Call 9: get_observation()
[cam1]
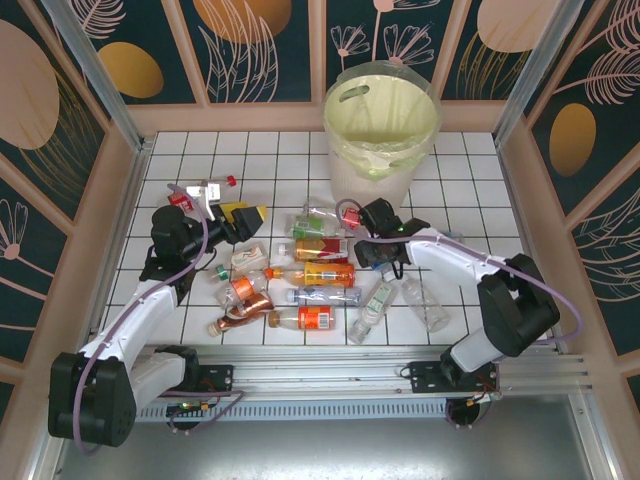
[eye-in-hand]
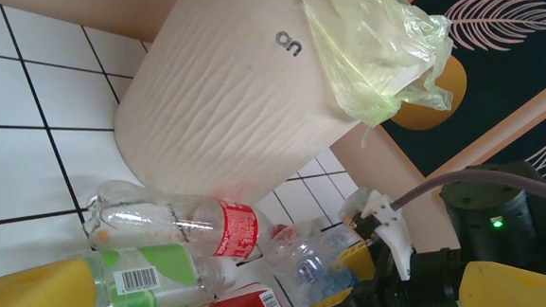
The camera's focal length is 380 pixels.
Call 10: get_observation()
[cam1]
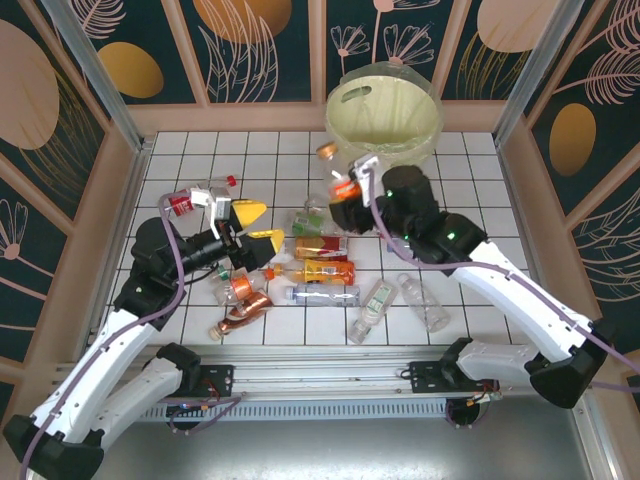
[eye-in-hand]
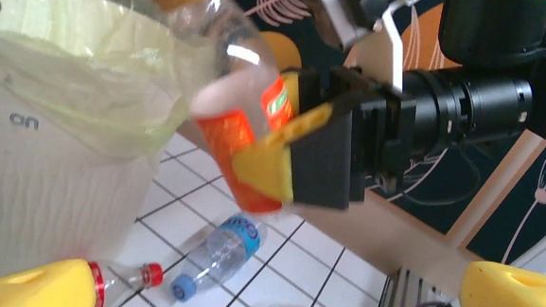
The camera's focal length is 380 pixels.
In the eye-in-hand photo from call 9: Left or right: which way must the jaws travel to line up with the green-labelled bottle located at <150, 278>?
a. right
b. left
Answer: b
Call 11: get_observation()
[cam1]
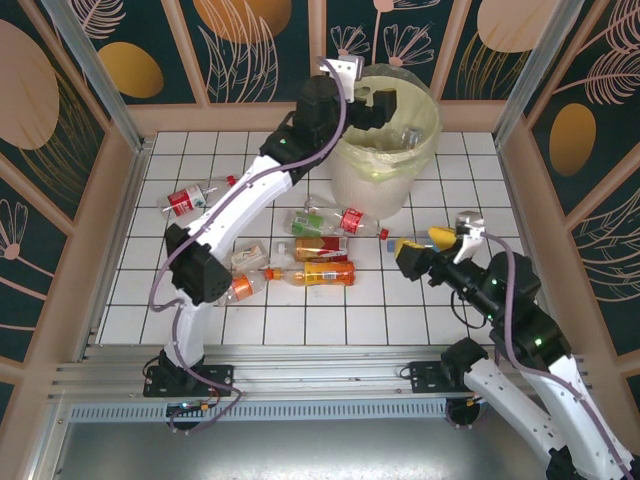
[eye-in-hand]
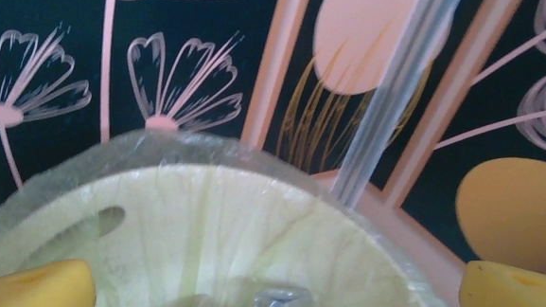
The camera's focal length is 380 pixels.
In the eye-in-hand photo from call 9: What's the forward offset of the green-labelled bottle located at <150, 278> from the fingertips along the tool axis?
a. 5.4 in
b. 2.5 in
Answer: a
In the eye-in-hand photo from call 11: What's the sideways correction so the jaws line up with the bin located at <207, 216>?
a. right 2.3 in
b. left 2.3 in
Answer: b
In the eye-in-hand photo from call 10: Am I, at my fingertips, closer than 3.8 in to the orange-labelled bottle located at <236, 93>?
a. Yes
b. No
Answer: b
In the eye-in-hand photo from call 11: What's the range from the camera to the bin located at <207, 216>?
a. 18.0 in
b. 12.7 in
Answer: b
